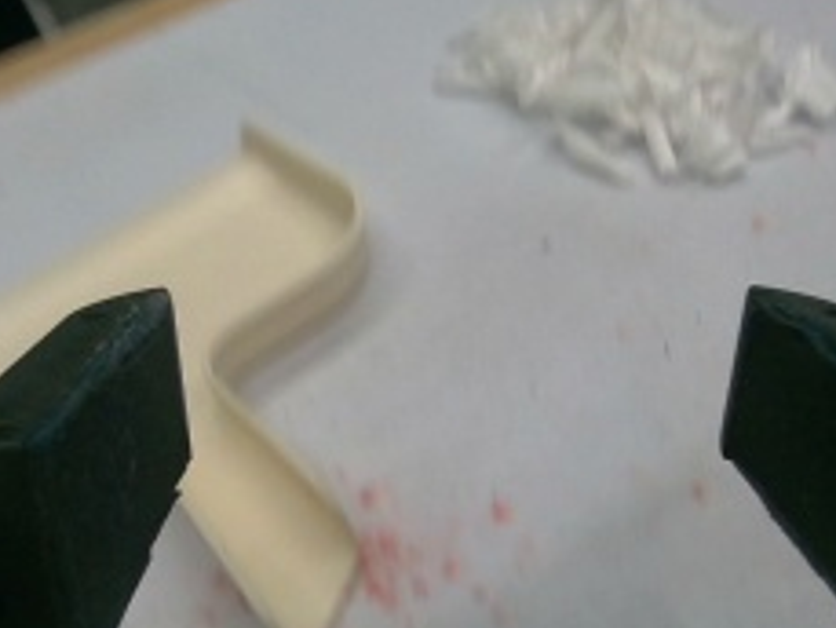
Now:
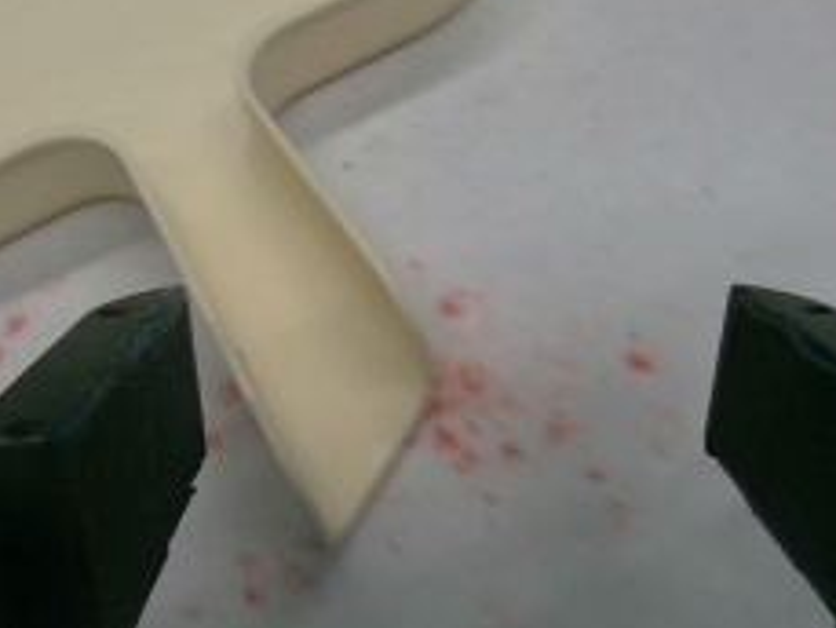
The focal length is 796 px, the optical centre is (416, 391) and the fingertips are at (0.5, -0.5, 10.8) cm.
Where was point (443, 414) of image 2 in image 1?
[369, 570]
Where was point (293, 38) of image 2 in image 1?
[242, 336]
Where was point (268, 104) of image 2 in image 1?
[227, 382]
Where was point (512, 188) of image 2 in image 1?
[401, 411]
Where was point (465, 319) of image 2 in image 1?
[377, 504]
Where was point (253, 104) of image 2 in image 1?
[218, 386]
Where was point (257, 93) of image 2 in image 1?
[219, 375]
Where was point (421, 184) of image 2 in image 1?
[338, 418]
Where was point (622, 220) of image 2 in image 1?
[479, 423]
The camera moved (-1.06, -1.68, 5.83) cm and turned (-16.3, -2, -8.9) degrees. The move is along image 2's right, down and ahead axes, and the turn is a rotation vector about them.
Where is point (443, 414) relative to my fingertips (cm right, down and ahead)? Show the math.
In image 1: (369, 570)
Lens distortion: small
With the camera's turn undone = (369, 570) rotated by (16.3, 2, 8.9) degrees = (389, 334)
Disparity in y = 334 - 414 = -80 px
Pixels from centre = 334 - 391 = -57 px
Depth = (focal length * move down - pixels from centre * move ahead) / disparity = (796 * (-1.68) - (-57) * 5.83) / (-80) = (-1337.28 - (-332.31)) / (-80) = -1004.97 / (-80) = 12.6 cm
Right of the camera = (x - centre x) * depth / focal length = (443 - 416) * 12.6 / 796 = 0.4 cm
Down from the camera = (y - centre y) * depth / focal length = (414 - 391) * 12.6 / 796 = 0.4 cm
Offset = (right, down, depth) - fingertips = (0.4, 0.4, 12.6) - (0.5, -0.5, 10.8) = (-0.1, 0.9, 1.8) cm
Between the fingers? maybe
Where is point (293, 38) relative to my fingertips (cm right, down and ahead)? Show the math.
In image 1: (242, 336)
Lens distortion: small
With the camera's turn undone = (242, 336) rotated by (16.3, 2, 8.9) degrees = (290, 73)
Disparity in y = 73 - 38 = 35 px
Pixels from centre = 73 - 391 = -318 px
Depth = (focal length * move down - pixels from centre * move ahead) / disparity = (796 * (-1.68) - (-318) * 5.83) / 35 = (-1337.28 - (-1853.94)) / 35 = 516.66 / 35 = 14.8 cm
Right of the camera = (x - centre x) * depth / focal length = (293 - 416) * 14.8 / 796 = -2.3 cm
Down from the camera = (y - centre y) * depth / focal length = (38 - 391) * 14.8 / 796 = -6.6 cm
Offset = (right, down, depth) - fingertips = (-2.3, -6.6, 14.8) - (0.5, -0.5, 10.8) = (-2.8, -6.1, 4.0) cm
Between the fingers? no
